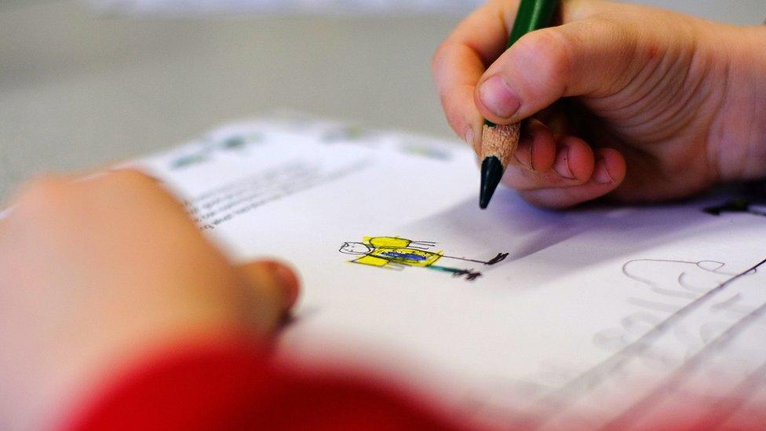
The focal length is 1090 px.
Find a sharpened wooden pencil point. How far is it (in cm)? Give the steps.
Position in the image: (496, 157)
Opposite edges: (481, 208), (505, 126)
Span in pixels = sqrt((505 - 481)**2 + (208 - 126)**2) = 85 px
Physical span ~ 2.1 cm
Depth = focal length * physical span / span in pixels = 1090 * 2.1 / 85 = 26.9 cm
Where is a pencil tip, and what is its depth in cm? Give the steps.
Position in the image: (489, 179)
Opposite edges: (483, 209), (494, 156)
Span in pixels = sqrt((494 - 483)**2 + (209 - 156)**2) = 54 px
Physical span ~ 1.3 cm
Depth = focal length * physical span / span in pixels = 1090 * 1.3 / 54 = 26.2 cm
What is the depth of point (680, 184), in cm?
31.3
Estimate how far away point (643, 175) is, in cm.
31.4
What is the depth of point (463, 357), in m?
0.22
